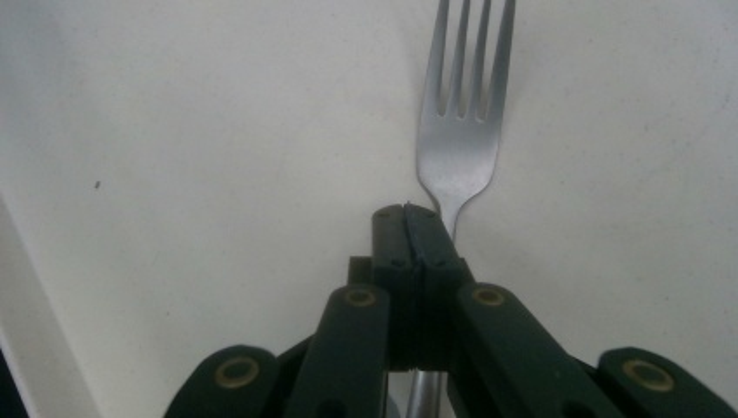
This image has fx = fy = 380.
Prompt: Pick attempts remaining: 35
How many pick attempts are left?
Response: There are 35 pick attempts left.

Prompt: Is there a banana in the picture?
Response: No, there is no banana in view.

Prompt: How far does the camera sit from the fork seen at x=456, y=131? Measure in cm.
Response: about 11.6 cm

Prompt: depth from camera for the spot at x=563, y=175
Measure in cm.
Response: about 11.0 cm

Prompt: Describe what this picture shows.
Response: A dark gripper with closed jaws is above a silver metal fork lying on a pale, lightly speckled surface.

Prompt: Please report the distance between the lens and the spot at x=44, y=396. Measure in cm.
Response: about 11.8 cm

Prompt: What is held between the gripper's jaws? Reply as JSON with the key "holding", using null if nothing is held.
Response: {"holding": null}

